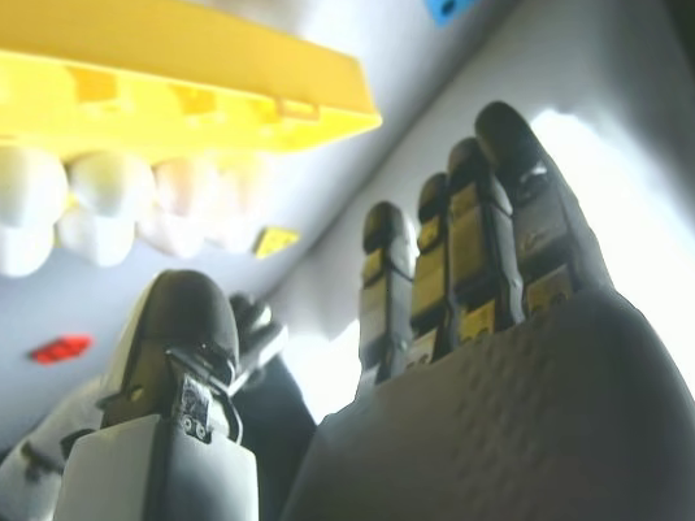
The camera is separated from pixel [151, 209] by 11.9 in.
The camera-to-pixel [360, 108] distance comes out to 9.9 in.
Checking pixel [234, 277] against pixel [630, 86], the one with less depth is pixel [630, 86].
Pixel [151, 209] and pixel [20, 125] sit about 3.7 in from each other.
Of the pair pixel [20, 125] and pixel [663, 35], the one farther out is pixel [663, 35].
